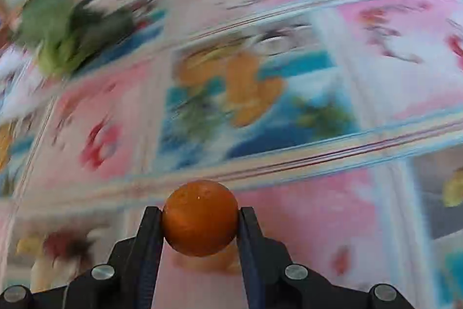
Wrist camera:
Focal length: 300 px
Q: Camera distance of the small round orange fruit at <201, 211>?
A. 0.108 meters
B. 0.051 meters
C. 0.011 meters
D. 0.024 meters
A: A
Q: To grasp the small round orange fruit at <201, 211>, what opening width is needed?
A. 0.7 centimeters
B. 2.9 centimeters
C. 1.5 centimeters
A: B
